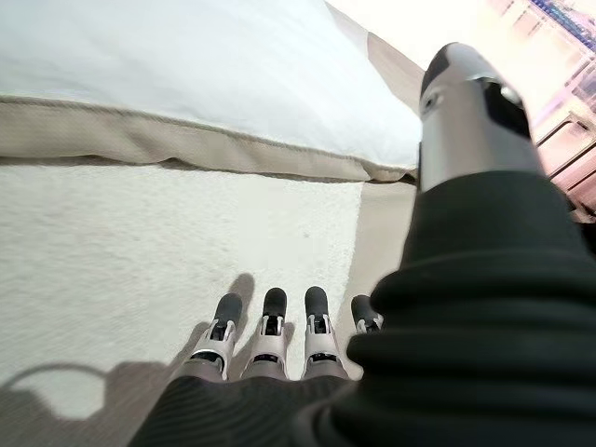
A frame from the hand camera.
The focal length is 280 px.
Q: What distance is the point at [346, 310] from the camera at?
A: That's 23.1 cm.
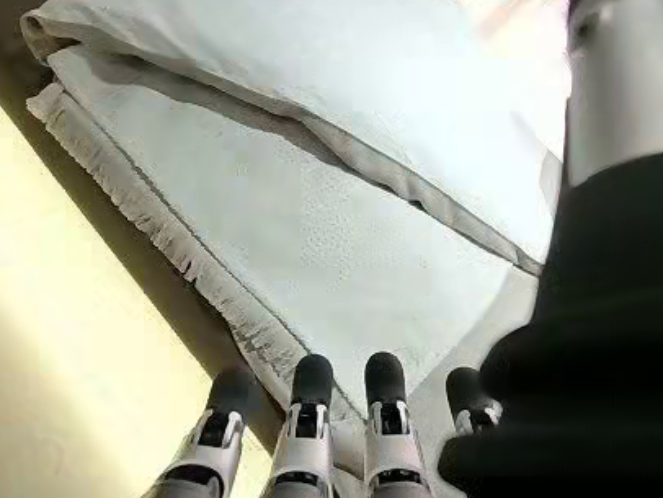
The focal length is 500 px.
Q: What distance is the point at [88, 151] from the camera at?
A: That's 66.6 cm.
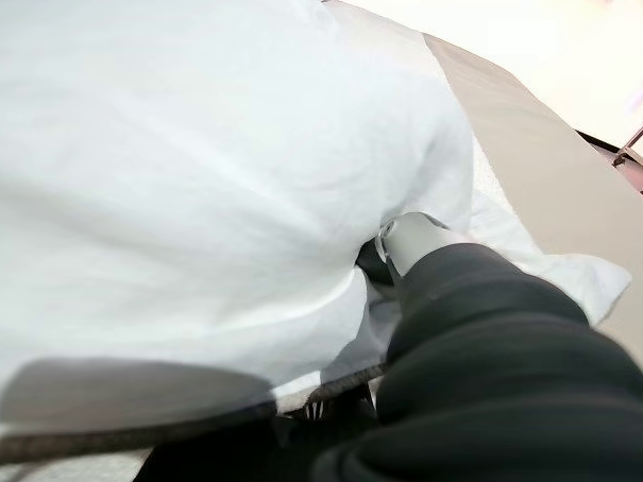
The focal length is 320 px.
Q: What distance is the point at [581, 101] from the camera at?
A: That's 279.3 cm.
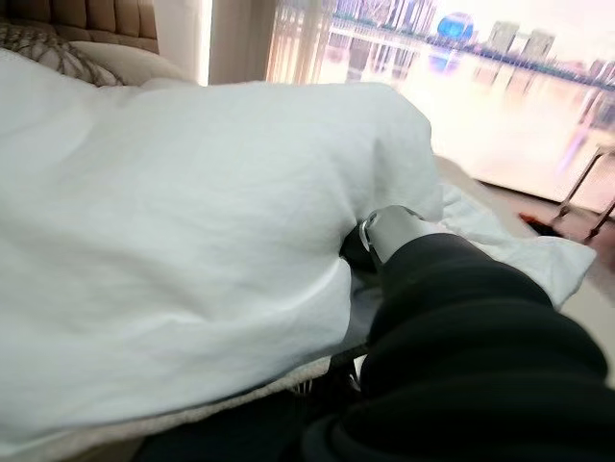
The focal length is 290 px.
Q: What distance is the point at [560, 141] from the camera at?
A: That's 280.7 cm.
